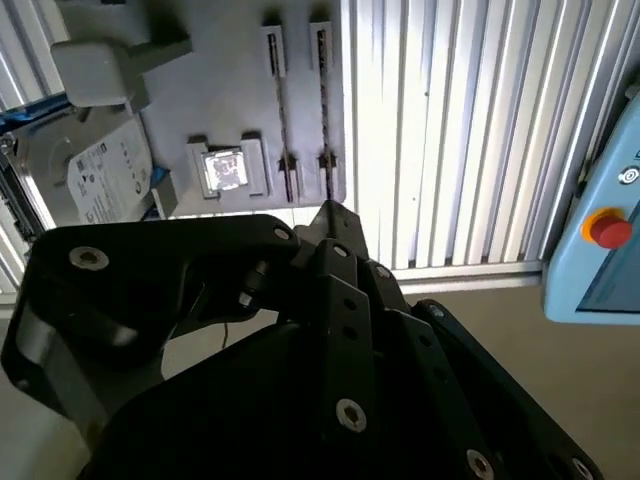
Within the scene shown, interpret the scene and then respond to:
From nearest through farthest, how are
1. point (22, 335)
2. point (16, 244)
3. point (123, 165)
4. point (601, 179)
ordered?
point (22, 335), point (123, 165), point (601, 179), point (16, 244)

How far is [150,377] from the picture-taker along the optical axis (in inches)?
2.82

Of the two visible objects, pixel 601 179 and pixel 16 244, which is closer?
pixel 601 179

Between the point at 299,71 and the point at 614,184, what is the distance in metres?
0.287

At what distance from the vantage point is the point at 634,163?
12.99 inches

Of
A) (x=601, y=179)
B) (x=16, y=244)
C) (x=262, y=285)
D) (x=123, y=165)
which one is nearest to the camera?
(x=262, y=285)

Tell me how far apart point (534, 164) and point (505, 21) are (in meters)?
0.131

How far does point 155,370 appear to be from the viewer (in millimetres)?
73

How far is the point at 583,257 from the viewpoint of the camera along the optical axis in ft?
1.247

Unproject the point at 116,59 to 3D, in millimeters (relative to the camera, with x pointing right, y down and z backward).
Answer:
(-96, -85, -186)

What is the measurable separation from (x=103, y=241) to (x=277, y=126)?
278mm

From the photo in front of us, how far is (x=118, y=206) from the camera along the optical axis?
11.41 inches

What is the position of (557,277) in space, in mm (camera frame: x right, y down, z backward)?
(239, 38, -393)

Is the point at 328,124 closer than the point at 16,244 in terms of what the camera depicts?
Yes

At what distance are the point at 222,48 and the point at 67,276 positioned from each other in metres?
0.285

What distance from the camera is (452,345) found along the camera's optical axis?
0.105 metres

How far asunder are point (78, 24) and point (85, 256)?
31.0 cm

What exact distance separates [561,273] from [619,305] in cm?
9.5

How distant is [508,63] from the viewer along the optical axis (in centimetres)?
32.1

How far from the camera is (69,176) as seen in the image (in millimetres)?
237

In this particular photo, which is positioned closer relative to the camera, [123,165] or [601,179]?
[123,165]

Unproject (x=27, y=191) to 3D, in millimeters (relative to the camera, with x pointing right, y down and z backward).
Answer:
(-155, -25, -208)

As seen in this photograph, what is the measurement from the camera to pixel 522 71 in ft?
1.066
